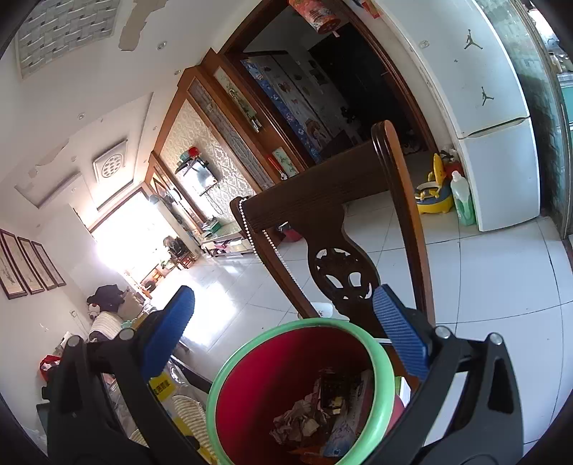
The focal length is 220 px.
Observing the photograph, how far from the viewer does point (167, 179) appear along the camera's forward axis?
3759mm

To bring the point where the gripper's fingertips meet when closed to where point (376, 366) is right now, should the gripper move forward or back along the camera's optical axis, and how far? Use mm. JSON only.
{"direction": "forward", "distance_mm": 28}

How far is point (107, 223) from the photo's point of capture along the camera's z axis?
3.842 m

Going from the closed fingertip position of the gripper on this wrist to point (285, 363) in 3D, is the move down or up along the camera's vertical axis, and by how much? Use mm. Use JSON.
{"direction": "down", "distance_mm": 185}

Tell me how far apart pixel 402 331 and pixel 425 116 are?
5.525 feet

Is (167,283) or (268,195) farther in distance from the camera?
(167,283)

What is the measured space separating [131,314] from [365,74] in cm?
512.5

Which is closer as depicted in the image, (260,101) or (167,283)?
(260,101)

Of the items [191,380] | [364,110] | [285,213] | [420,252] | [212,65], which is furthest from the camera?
[364,110]

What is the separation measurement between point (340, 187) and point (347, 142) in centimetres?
279.0

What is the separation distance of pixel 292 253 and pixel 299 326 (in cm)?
202.5

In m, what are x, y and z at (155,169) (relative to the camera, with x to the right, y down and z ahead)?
(-2.645, -1.112, 3.854)

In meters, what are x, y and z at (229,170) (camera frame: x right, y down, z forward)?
(-0.736, -0.702, 2.782)

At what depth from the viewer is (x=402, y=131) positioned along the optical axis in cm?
290.2

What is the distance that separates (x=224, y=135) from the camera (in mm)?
2335

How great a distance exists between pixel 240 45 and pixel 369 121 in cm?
236.0

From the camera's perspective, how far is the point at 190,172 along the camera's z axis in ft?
10.610

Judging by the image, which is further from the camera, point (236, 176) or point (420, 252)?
point (236, 176)

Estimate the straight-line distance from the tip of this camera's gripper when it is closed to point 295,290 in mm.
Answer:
481

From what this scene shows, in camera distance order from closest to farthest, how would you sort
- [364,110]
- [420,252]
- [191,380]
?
1. [420,252]
2. [191,380]
3. [364,110]

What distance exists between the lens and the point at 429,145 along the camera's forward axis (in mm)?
1302

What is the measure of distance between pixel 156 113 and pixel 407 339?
3422 millimetres

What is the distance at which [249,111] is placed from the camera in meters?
2.000

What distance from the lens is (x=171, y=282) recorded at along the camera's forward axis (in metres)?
4.387

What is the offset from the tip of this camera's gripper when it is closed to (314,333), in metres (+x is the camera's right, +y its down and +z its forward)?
(0.040, 0.115, 0.147)

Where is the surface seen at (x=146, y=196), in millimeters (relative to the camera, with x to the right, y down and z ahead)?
(-3397, -681, 4587)

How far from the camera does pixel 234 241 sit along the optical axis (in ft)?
10.055
